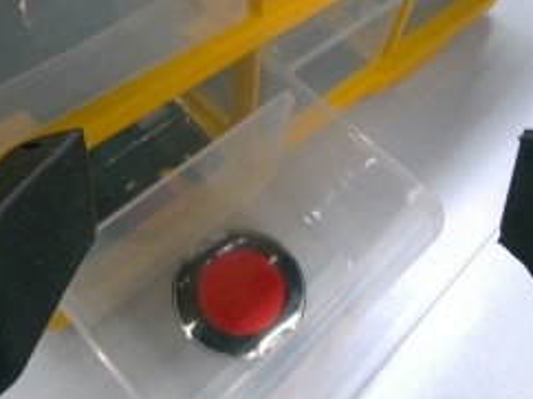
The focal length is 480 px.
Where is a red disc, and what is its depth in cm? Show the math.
Location: (241, 285)
Opposite edges: (241, 250), (241, 336)
Apparent span = 336 − 250 = 86 px
True span ≈ 4.0 cm
Distance = focal length × true span / apparent span = 480 × 4.0 / 86 = 22.3 cm
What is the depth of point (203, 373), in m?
0.23
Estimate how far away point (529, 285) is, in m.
0.27
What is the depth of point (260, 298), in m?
0.22
